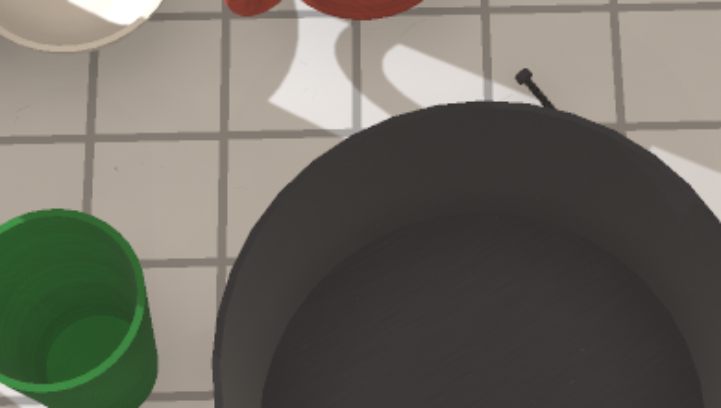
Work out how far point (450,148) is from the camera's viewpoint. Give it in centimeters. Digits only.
69.4
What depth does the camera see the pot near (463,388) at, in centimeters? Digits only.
73.7
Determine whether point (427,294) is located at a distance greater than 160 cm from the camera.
Nope
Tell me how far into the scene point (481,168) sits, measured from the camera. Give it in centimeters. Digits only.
71.6
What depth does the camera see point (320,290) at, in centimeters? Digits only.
75.4
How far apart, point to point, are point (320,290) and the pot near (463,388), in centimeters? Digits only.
7.5
